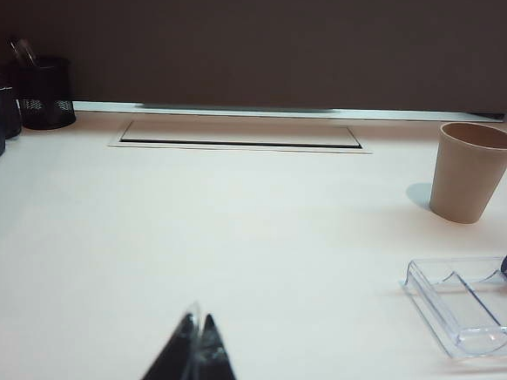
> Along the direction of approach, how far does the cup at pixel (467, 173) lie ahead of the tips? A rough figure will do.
11 inches
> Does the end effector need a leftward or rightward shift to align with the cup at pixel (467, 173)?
right
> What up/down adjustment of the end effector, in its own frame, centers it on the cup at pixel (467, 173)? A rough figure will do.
4 inches down
